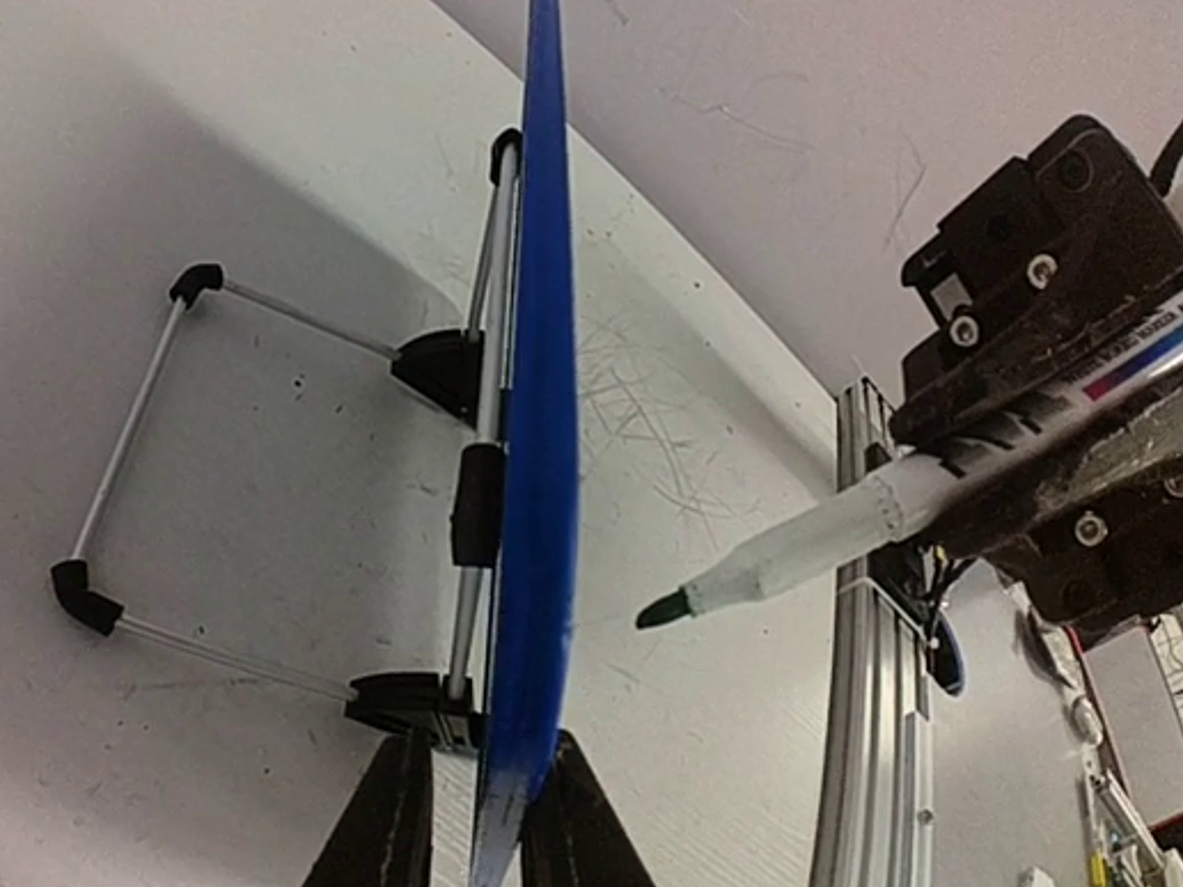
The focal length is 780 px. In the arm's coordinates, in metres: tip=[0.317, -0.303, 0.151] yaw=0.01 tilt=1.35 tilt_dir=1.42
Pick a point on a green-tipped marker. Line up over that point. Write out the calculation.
Green-tipped marker: at (815, 542)
Spot straight below the gripper: (179, 875)
Offset right in the picture ≈ 0.017 m
Offset up in the picture ≈ 0.015 m
Picture right, in the arm's axes = (cos(yaw), sin(yaw)) = (cos(0.01), sin(0.01)) = (1.000, 0.010)
Picture up, in the arm's axes = (-sin(yaw), cos(yaw)) = (-0.010, 1.000)
Move = offset right × picture right + offset up × picture up = 0.017 × (1.000, 0.010) + 0.015 × (-0.010, 1.000) = (0.017, 0.015) m
Target = tip + move = (0.317, -0.303) + (0.017, 0.015) = (0.334, -0.288) m
Length of the move = √(0.017² + 0.015²) = 0.023 m
Lined up already (within 0.02 m)? 0.023 ≥ 0.02, so no
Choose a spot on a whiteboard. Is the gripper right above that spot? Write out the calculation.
Whiteboard: at (533, 354)
Spot straight below the gripper: (179, 875)
Offset right in the picture ≈ -0.028 m (measured in the arm's xy plane; from this camera angle, the point appears right of the landing spot)
Offset up in the picture ≈ 0.018 m
Picture right, in the arm's axes = (cos(yaw), sin(yaw)) = (cos(0.01), sin(0.01)) = (1.000, 0.010)
Picture up, in the arm's axes = (-sin(yaw), cos(yaw)) = (-0.010, 1.000)
Move = offset right × picture right + offset up × picture up = -0.028 × (1.000, 0.010) + 0.018 × (-0.010, 1.000) = (-0.028, 0.018) m
Target = tip + move = (0.317, -0.303) + (-0.028, 0.018) = (0.289, -0.285) m
Length of the move = √((-0.028)² + 0.018²) = 0.033 m
Lined up (within 0.02 m)? 0.033 ≥ 0.02, so no
